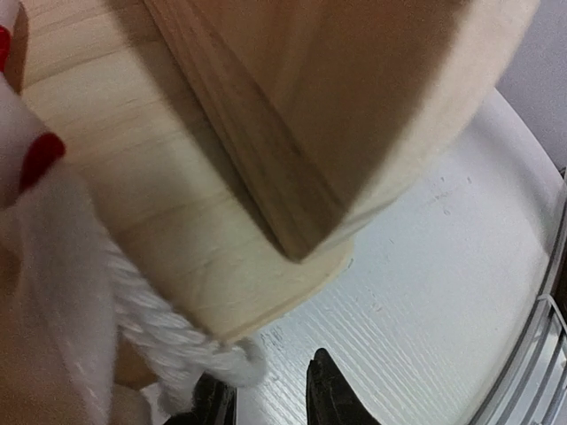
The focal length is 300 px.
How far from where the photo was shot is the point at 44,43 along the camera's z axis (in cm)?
7.2

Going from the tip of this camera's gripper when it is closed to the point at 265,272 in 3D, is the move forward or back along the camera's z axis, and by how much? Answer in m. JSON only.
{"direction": "back", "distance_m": 0.034}

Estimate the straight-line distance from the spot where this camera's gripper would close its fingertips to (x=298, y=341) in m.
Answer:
0.06

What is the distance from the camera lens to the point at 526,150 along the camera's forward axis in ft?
0.94

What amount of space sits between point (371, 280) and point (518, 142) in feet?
0.98

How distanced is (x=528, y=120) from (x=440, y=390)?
0.42 meters

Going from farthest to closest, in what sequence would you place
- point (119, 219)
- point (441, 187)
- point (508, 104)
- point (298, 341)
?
point (508, 104) > point (441, 187) > point (298, 341) > point (119, 219)

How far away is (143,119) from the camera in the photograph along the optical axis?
0.220ft

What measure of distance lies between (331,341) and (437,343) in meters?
0.07

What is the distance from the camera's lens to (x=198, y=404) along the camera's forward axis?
6.1 centimetres

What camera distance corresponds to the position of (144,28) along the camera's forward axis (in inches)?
3.19

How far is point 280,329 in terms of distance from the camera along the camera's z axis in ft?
0.48

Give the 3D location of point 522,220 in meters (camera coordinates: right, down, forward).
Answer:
(0.242, 0.012, 0.230)

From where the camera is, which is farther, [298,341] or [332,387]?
[298,341]

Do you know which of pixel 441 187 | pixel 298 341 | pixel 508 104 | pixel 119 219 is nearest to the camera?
pixel 119 219

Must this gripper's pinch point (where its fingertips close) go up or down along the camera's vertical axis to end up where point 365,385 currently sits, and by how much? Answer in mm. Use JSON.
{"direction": "down", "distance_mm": 46}

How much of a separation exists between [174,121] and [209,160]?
14 mm

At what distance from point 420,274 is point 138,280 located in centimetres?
17.6

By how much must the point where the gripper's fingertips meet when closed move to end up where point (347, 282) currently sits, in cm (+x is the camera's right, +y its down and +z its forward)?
(4.2, -1.0, 7.3)

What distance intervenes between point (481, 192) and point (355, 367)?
0.623ft

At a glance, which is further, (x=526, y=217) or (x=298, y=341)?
(x=526, y=217)

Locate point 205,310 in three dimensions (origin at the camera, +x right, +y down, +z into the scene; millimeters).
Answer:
(-13, 19, 54)

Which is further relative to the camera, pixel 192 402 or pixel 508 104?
pixel 508 104

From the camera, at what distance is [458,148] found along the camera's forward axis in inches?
9.59

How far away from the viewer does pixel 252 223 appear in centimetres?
6.2

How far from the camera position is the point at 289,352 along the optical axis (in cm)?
14.4

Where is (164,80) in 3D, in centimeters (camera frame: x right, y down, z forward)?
(-3.0, -3.5, 7.3)
